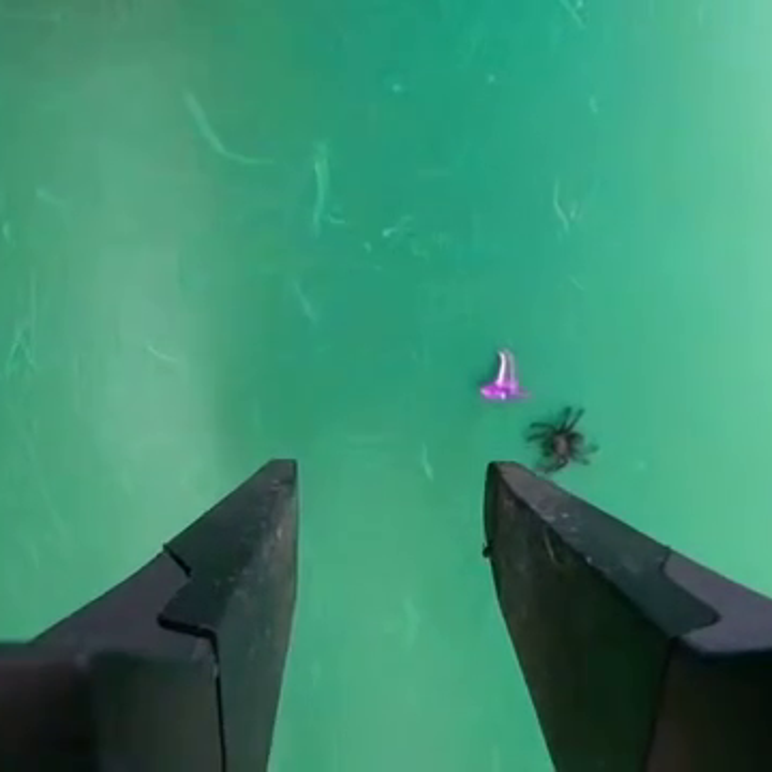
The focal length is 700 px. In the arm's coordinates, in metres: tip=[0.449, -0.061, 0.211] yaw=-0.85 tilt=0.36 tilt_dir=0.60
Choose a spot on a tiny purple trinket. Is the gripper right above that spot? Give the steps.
Tiny purple trinket: at (502, 389)
Spot straight below the gripper: (348, 427)
Gap right in the picture ≈ 0.072 m
Gap up in the picture ≈ 0.019 m
Picture right, in the arm's axes = (cos(yaw), sin(yaw)) = (cos(-0.85), sin(-0.85)) = (0.660, -0.751)
Picture up, in the arm's axes = (-sin(yaw), cos(yaw)) = (0.751, 0.660)
Move = gap right * picture right + gap up * picture up = 0.072 * (0.660, -0.751) + 0.019 * (0.751, 0.660) = (0.062, -0.042) m
Target = tip + move = (0.449, -0.061) + (0.062, -0.042) = (0.511, -0.103) m
Length of the move = sqrt(0.062^2 + (-0.042)^2) = 0.075 m
Lined up (within 0.02 m)? 0.075 >= 0.02, so no
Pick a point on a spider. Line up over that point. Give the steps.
Spider: at (565, 442)
Spot straight below the gripper: (348, 427)
Gap right in the picture ≈ 0.103 m
Gap up in the picture ≈ -0.007 m
Picture right, in the arm's axes = (cos(yaw), sin(yaw)) = (cos(-0.85), sin(-0.85)) = (0.660, -0.751)
Picture up, in the arm's axes = (-sin(yaw), cos(yaw)) = (0.751, 0.660)
Move = gap right * picture right + gap up * picture up = 0.103 * (0.660, -0.751) + (-0.007) * (0.751, 0.660) = (0.063, -0.082) m
Target = tip + move = (0.449, -0.061) + (0.063, -0.082) = (0.512, -0.143) m
Length of the move = sqrt(0.063^2 + (-0.082)^2) = 0.103 m
Lined up to begin with (within 0.02 m)? 0.103 >= 0.02, so no
